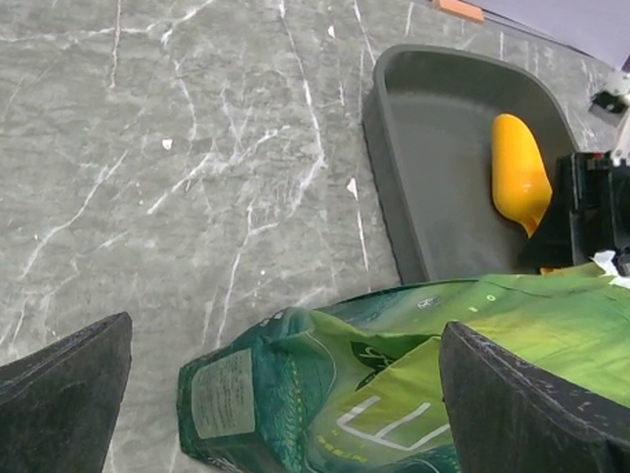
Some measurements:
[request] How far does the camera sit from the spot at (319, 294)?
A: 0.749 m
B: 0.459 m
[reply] B: 0.459 m
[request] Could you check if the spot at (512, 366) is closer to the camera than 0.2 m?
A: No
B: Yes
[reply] B: Yes
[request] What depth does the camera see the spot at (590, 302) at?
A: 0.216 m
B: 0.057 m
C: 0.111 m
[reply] A: 0.216 m
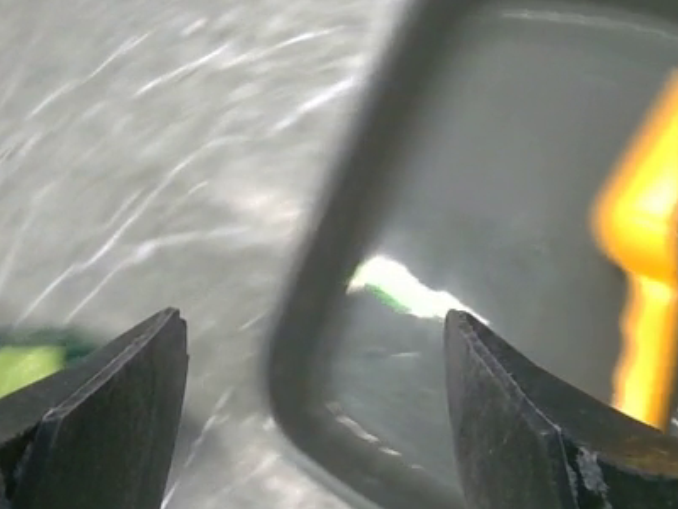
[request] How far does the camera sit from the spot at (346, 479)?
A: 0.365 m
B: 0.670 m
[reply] A: 0.365 m
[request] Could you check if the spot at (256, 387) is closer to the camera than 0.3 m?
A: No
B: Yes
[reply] A: No
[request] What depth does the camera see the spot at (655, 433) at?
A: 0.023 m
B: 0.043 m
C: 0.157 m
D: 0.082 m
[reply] D: 0.082 m
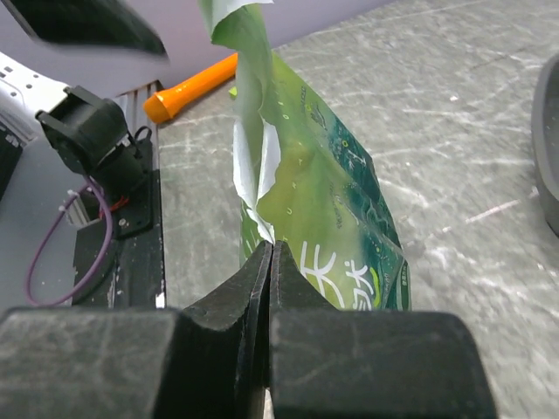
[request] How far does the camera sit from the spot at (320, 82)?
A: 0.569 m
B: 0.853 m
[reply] A: 0.569 m
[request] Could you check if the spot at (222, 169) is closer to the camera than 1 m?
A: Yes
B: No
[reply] A: Yes
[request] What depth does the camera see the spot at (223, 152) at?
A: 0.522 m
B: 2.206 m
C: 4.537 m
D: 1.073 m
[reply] A: 0.522 m
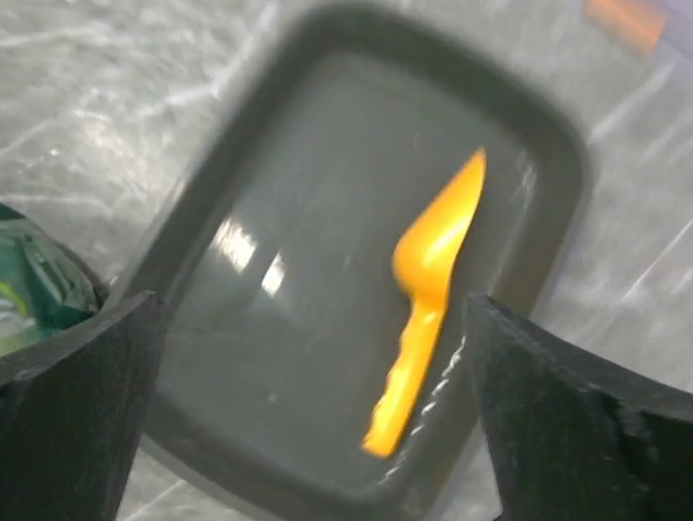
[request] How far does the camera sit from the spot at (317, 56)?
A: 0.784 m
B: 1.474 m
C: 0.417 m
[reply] C: 0.417 m
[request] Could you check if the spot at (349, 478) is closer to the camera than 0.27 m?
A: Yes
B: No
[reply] B: No
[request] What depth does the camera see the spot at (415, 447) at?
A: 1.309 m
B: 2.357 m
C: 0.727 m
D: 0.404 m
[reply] D: 0.404 m
